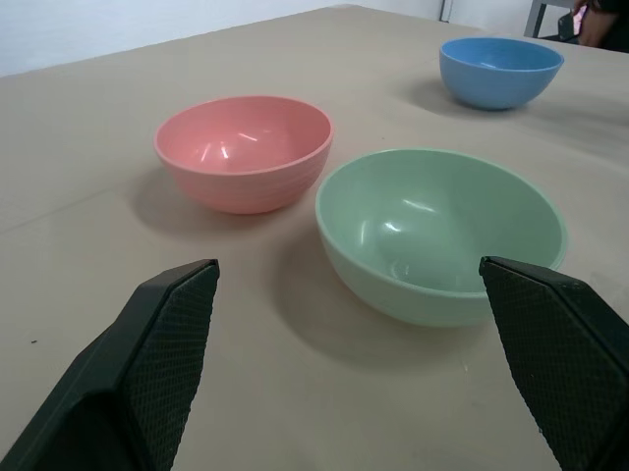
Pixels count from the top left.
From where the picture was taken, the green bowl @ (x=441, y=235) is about 260 millimeters away.
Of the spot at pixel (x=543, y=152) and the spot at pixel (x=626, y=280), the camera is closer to the spot at pixel (x=626, y=280).
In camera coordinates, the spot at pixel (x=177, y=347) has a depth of 73 millimeters.
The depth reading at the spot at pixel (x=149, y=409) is 63 millimeters.
